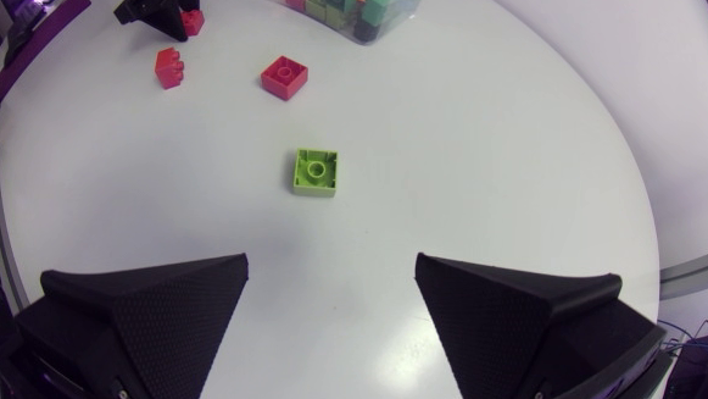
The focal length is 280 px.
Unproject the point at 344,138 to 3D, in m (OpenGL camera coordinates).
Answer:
(-0.008, 0.054, -0.241)

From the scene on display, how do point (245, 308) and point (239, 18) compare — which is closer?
point (245, 308)

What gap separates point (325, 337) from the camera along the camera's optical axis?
0.19 meters

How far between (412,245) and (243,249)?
13.4cm

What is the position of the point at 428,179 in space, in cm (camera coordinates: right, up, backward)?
(6.7, 1.7, -24.3)

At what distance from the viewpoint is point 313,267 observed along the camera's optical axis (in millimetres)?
203

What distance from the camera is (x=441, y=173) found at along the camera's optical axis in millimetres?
247

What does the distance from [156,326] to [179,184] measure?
0.633ft

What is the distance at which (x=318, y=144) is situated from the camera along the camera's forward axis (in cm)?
23.5

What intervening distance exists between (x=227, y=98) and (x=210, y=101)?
0.02m

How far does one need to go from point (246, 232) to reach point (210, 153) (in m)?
0.08

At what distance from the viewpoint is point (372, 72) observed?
27.2cm

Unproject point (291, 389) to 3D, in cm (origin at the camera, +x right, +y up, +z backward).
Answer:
(-4.4, -14.5, -17.1)

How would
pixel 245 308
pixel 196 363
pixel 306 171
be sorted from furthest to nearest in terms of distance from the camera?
pixel 306 171 > pixel 245 308 > pixel 196 363

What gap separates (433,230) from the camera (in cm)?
22.9

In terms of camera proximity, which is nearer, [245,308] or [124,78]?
[245,308]

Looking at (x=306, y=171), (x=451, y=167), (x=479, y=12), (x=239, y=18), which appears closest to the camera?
(x=306, y=171)

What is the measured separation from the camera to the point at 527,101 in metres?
0.31

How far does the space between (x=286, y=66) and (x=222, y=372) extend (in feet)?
0.90

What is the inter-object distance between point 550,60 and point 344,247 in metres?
0.51

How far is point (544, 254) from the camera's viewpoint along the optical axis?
24.3cm

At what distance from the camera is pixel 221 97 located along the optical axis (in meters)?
0.23
